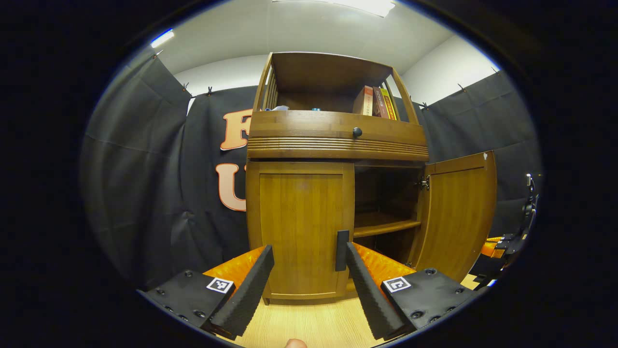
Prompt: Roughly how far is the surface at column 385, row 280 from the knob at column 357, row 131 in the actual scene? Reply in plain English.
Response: From the surface at column 385, row 280 to the knob at column 357, row 131 it is 37.6cm.

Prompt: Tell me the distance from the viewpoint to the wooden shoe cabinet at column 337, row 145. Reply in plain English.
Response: The depth of the wooden shoe cabinet at column 337, row 145 is 38.1cm.

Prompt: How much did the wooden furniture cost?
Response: The photo can't tell us that.

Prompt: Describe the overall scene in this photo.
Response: A wooden cabinet stands in front of dark curtains, with one lower door open and some books on its upper shelf. Two gripper fingers with black and orange parts reach in from the bottom of the view. Large orange letters hang on the curtain to the left.

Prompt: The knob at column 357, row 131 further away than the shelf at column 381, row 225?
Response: no

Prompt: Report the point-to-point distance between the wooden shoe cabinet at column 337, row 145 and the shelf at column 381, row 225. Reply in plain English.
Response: The vector from the wooden shoe cabinet at column 337, row 145 to the shelf at column 381, row 225 has a length of 32.2cm.

